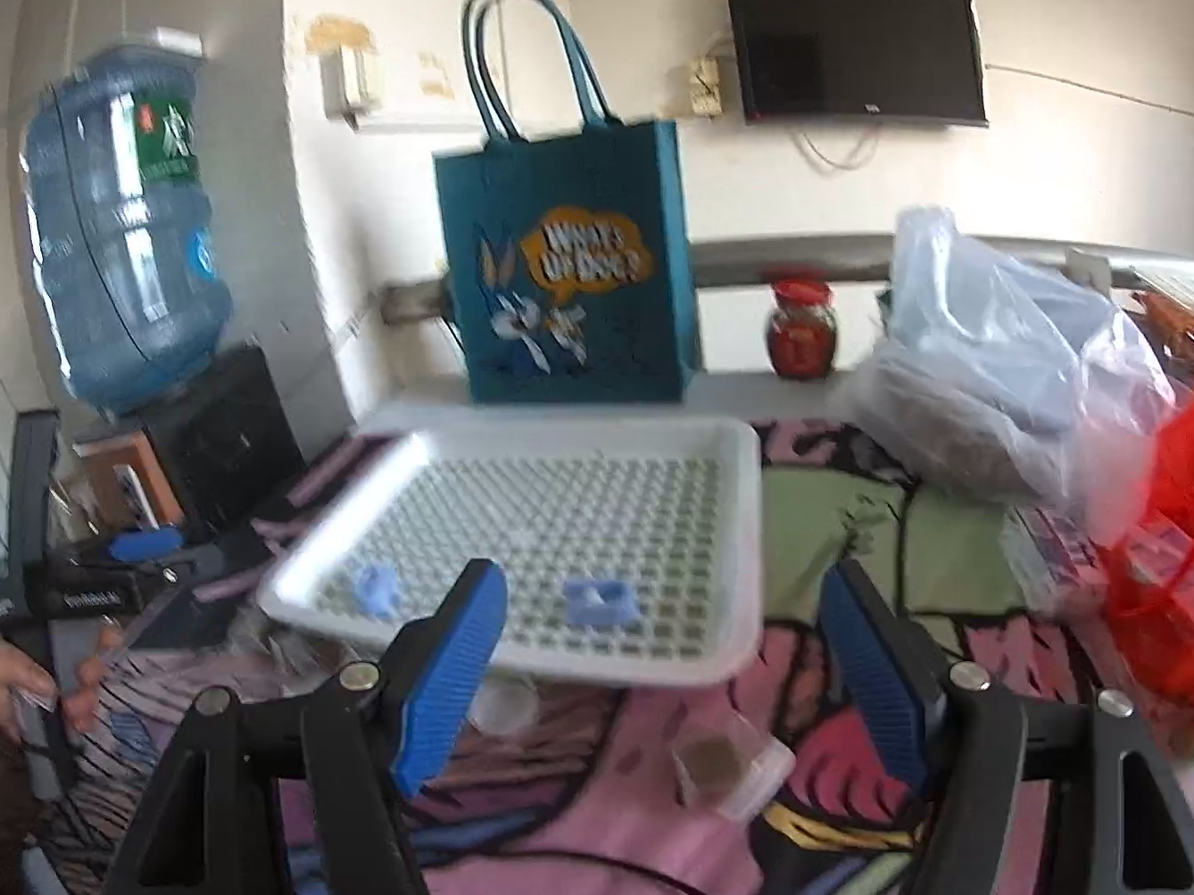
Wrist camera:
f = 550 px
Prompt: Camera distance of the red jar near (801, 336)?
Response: roughly 0.567 m

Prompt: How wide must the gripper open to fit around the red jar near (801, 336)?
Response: roughly 0.076 m

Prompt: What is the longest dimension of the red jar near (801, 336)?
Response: roughly 0.109 m

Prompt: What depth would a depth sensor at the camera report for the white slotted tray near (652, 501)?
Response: roughly 0.392 m

